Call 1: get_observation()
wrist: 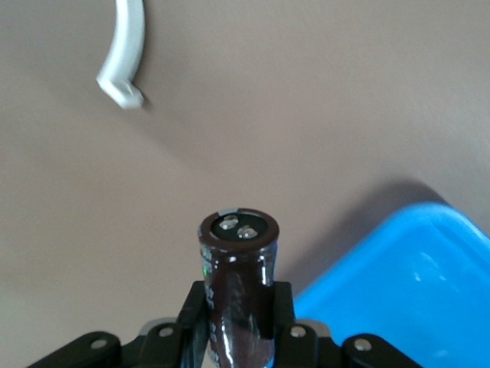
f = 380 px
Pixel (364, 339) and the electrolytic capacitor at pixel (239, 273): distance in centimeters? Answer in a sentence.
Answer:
I'd say 4.5 cm.
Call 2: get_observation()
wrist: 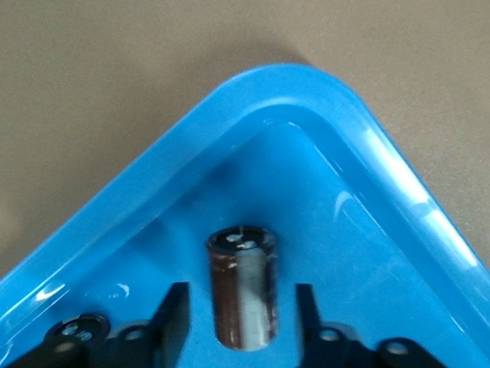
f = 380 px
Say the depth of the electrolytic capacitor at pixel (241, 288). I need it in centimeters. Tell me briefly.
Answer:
15.5 cm from the camera.
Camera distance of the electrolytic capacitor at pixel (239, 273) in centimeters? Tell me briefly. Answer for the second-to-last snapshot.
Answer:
Somewhere near 13.0 cm.
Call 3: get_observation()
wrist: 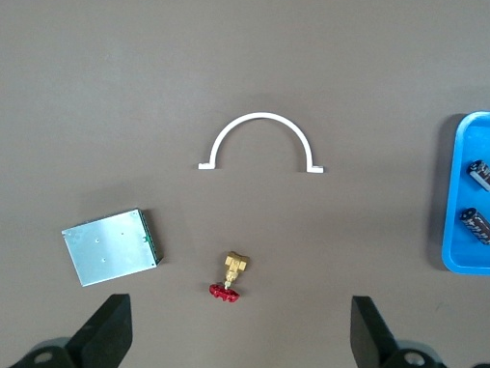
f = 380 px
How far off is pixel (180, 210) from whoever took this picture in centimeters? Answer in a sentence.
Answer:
It's about 63.4 cm away.
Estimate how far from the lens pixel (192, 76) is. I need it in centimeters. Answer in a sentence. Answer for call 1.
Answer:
The depth is 28.8 cm.
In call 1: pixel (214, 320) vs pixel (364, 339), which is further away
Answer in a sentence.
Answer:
Pixel (214, 320) is more distant.
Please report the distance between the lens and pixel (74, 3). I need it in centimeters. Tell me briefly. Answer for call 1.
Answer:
Looks like 28.6 cm.
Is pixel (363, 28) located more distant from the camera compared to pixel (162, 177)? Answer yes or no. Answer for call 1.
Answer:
No.
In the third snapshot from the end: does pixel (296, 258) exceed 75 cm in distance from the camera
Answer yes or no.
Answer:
No.
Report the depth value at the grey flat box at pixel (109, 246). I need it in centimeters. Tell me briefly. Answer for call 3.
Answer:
61.3 cm, roughly.
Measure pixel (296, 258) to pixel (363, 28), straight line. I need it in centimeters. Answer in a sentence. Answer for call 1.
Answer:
It comes to 19.1 cm.
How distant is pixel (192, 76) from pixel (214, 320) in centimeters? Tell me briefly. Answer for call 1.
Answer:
Around 20.0 cm, point to point.
